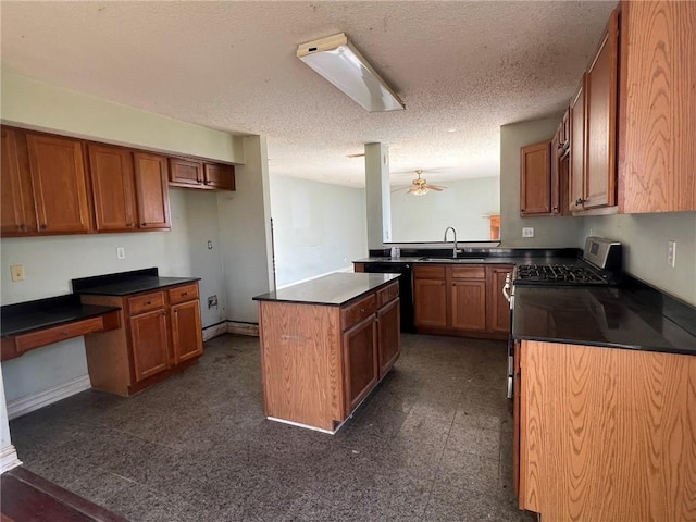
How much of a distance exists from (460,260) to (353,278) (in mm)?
1581

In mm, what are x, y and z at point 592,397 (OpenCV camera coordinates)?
(888, 496, 1328)

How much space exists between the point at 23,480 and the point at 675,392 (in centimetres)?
303

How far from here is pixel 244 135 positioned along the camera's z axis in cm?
411

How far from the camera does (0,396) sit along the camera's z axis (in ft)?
6.61

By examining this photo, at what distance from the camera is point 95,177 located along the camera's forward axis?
2.90m

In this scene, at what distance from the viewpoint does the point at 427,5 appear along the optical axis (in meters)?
1.74

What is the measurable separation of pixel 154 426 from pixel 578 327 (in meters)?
2.56

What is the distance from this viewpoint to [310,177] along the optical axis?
303 inches

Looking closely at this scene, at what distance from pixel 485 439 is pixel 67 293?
10.8 feet

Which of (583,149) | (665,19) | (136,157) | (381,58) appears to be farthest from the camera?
(136,157)

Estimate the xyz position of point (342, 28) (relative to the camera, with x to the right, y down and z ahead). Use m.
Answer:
(-0.03, -1.22, 1.91)

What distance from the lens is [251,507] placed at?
170 cm

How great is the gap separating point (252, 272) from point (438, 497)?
3.20 metres

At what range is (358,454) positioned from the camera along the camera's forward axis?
2068mm

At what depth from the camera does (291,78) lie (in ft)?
8.28

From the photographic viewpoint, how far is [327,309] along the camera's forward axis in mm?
2207

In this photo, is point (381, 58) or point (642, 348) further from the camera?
point (381, 58)

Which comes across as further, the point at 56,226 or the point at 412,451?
the point at 56,226

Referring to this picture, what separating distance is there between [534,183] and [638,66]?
2.63 meters

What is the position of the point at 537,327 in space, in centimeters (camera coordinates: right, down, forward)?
(77, 27, 148)

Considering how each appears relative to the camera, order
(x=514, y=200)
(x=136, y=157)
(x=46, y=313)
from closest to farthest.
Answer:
(x=46, y=313), (x=136, y=157), (x=514, y=200)

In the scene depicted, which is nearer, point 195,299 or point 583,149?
point 583,149
